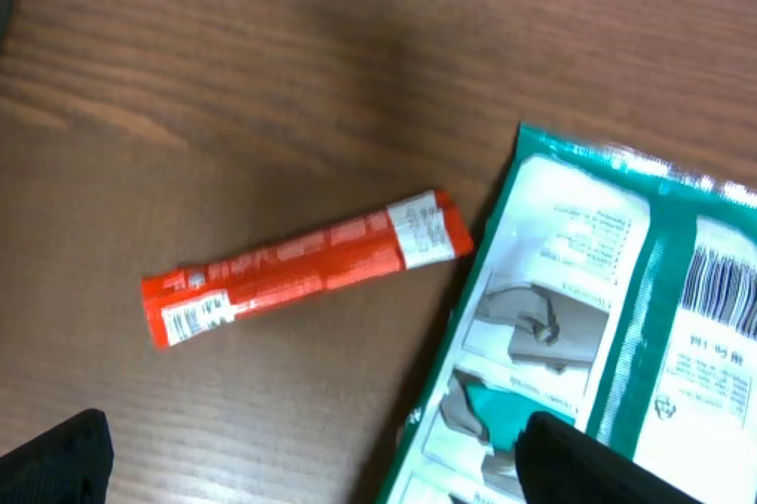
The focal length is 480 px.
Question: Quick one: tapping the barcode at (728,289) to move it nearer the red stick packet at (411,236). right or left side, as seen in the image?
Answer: right

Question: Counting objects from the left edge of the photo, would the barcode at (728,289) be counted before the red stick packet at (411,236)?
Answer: no

